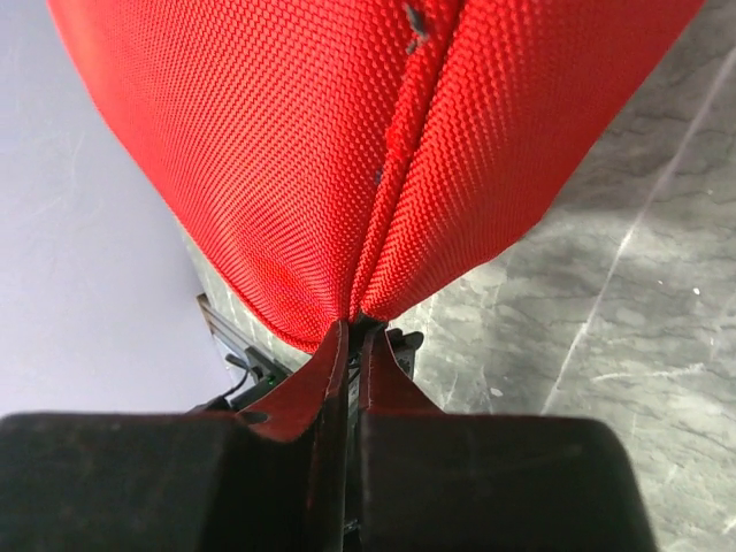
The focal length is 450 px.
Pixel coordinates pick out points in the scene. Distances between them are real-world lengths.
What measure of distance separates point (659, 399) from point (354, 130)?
0.507 feet

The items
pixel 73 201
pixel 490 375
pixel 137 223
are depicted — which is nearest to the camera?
pixel 490 375

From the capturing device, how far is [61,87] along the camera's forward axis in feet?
1.935

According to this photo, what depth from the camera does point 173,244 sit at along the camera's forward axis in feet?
2.371

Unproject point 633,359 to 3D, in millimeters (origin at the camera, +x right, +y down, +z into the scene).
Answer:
(97, 32, 170)

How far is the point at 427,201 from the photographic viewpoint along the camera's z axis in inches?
3.86

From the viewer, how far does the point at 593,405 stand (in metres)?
0.194

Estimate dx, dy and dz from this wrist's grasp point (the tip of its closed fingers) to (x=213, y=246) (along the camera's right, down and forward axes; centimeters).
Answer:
(-5.0, -2.8, 0.4)

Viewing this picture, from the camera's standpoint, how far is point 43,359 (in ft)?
2.137

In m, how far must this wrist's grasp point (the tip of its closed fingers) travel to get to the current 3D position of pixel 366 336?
0.020

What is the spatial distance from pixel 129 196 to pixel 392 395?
2.312ft

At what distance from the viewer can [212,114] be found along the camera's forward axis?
4.42 inches

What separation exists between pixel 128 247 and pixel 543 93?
728 mm

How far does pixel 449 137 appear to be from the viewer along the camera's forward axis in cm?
8.8

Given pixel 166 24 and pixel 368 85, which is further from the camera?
pixel 166 24

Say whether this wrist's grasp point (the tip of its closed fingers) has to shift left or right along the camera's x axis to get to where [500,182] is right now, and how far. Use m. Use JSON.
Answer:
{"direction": "right", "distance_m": 0.032}

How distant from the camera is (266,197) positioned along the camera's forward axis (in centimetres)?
12.0

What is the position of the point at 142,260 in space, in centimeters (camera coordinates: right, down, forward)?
(-36.6, -2.1, 70.1)

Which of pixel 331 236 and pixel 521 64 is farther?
pixel 331 236

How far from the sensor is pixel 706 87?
0.386 ft

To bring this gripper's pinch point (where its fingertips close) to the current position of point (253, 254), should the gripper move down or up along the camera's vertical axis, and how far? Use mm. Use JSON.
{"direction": "up", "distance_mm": 24}

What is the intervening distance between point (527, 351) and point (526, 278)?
0.040 metres

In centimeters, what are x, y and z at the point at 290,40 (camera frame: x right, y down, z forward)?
(-1.7, -4.5, 8.7)

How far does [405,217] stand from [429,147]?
18mm

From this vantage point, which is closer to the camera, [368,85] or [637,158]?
[368,85]

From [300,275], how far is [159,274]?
67.3 centimetres

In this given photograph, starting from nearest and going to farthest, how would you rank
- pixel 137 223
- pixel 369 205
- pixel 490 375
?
1. pixel 369 205
2. pixel 490 375
3. pixel 137 223
